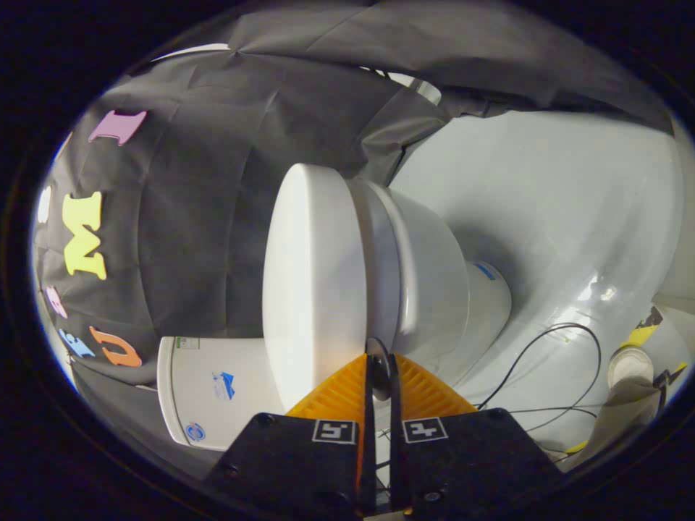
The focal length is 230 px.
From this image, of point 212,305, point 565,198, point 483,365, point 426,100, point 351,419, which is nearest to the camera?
point 351,419

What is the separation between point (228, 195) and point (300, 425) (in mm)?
962

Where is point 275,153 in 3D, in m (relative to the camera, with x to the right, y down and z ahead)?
(-0.305, -0.487, 0.814)

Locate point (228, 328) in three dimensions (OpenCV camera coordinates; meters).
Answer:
(-0.636, 0.397, 1.055)

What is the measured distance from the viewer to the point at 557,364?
0.263 meters

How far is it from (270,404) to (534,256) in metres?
0.681

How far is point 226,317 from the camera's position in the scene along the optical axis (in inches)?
40.66

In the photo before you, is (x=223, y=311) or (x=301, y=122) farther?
(x=223, y=311)

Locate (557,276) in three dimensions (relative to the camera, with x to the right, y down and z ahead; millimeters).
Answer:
(423, 35, 330)

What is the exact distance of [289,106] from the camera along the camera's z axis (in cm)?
67.2

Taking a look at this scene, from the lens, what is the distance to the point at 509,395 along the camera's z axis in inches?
12.87

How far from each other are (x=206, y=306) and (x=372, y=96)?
4.138 feet

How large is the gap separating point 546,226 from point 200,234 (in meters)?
1.141

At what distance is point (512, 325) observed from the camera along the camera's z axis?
0.396 metres

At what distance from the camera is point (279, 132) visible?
0.755 meters

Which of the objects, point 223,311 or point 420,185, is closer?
point 420,185

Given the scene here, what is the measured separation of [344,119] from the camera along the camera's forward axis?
772mm

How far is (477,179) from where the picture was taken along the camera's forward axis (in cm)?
55.5

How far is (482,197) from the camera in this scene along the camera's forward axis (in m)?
0.534

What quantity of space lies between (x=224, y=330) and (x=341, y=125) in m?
1.223

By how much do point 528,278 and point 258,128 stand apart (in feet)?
3.404

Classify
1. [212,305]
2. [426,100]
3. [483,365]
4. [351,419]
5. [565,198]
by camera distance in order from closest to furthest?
[351,419]
[565,198]
[483,365]
[426,100]
[212,305]

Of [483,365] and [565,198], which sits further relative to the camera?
[483,365]
